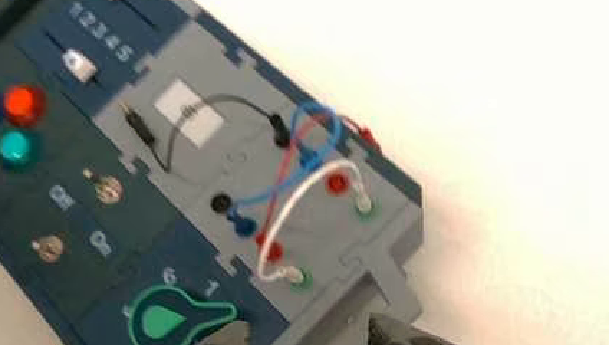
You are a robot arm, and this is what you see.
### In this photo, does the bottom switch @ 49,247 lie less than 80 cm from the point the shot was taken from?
Yep.

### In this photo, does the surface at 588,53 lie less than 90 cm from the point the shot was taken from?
Yep.

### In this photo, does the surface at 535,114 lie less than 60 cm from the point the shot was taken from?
Yep.

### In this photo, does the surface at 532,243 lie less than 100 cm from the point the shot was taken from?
Yep.

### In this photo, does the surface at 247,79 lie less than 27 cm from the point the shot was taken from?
Nope.

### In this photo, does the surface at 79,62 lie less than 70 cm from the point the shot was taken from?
Yep.

